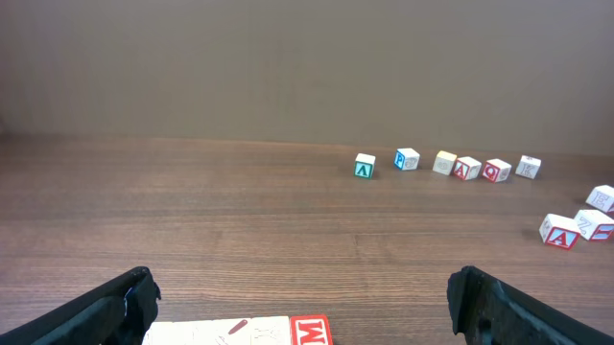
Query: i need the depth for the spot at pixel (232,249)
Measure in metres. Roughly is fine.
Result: 0.35
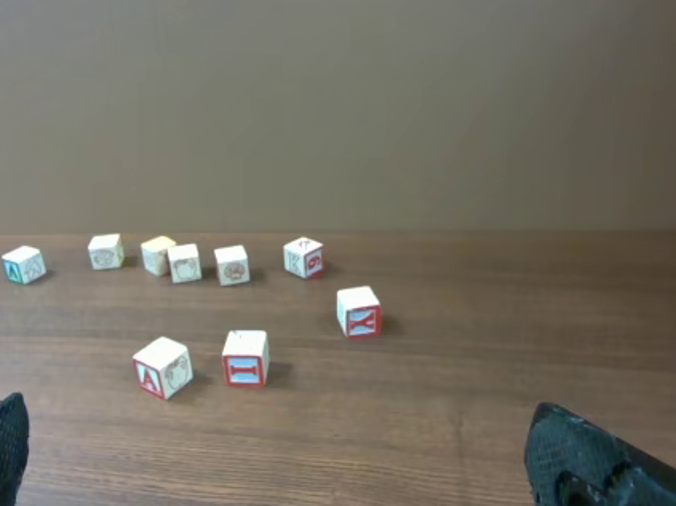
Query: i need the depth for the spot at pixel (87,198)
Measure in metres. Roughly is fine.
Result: 0.62
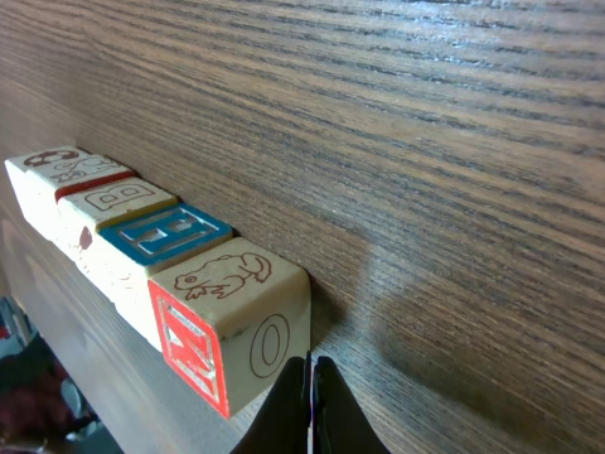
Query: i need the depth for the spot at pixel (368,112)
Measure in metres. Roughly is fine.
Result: 0.08
